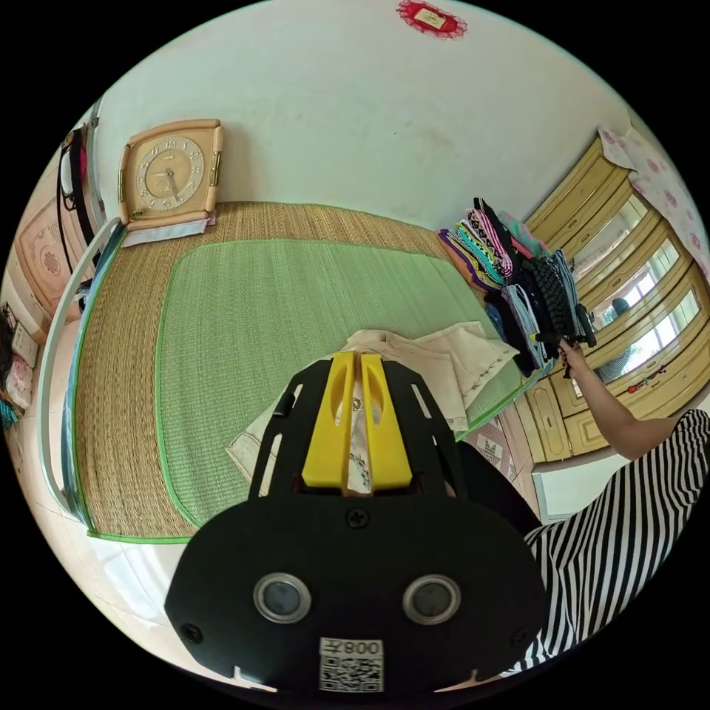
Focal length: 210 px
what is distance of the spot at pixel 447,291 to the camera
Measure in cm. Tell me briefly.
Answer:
The distance between the lens and the spot at pixel 447,291 is 86.5 cm.
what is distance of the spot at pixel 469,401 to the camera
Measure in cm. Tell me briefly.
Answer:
The distance between the lens and the spot at pixel 469,401 is 60.2 cm.
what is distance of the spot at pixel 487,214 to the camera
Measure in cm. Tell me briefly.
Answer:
The distance between the lens and the spot at pixel 487,214 is 84.4 cm.
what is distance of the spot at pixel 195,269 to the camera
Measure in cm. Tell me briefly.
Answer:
The distance between the lens and the spot at pixel 195,269 is 46.3 cm.
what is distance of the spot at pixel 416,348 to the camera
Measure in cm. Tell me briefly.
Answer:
The distance between the lens and the spot at pixel 416,348 is 61.4 cm.
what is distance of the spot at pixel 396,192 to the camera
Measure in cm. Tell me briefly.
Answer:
The distance between the lens and the spot at pixel 396,192 is 86.1 cm.
